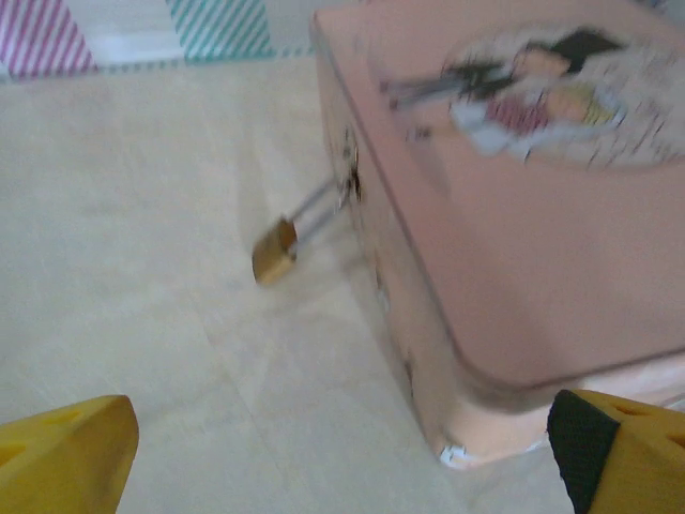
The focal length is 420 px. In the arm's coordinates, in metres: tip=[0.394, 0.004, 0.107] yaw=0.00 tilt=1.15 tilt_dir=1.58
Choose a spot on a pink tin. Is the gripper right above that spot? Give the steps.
Pink tin: at (517, 125)
Going straight down, the gripper lands at: (353, 499)
Gap right in the picture ≈ 0.073 m
Gap up in the picture ≈ 0.119 m
Picture right, in the arm's axes = (cos(yaw), sin(yaw)) = (cos(0.00), sin(0.00)) = (1.000, 0.000)
Picture up, in the arm's axes = (-sin(yaw), cos(yaw)) = (0.000, 1.000)
Move = gap right × picture right + gap up × picture up = 0.073 × (1.000, 0.000) + 0.119 × (0.000, 1.000) = (0.073, 0.119) m
New position = tip + move = (0.394, 0.004) + (0.073, 0.119) = (0.467, 0.123) m
Length of the move = √(0.073² + 0.119²) = 0.140 m
Lined up (within 0.02 m)? 0.140 ≥ 0.02, so no
